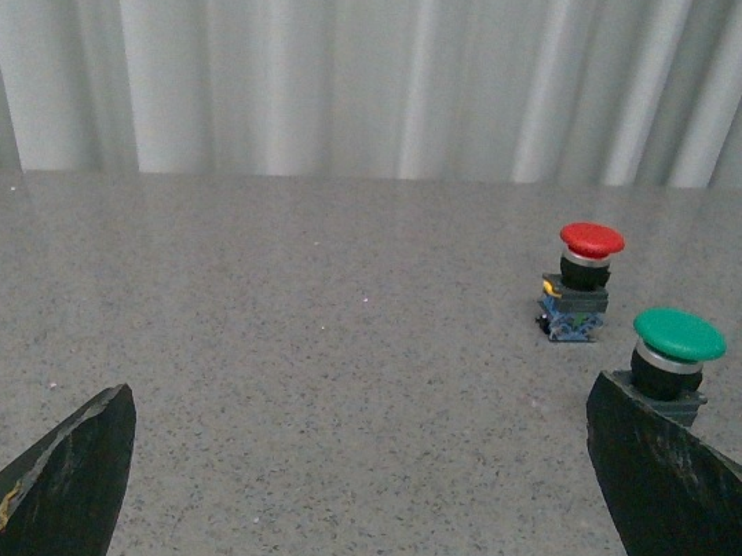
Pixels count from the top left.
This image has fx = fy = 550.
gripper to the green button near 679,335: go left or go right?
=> right
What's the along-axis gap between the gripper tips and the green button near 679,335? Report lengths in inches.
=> 5.3
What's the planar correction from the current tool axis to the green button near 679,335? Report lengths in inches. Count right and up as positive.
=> 6.8, -3.2
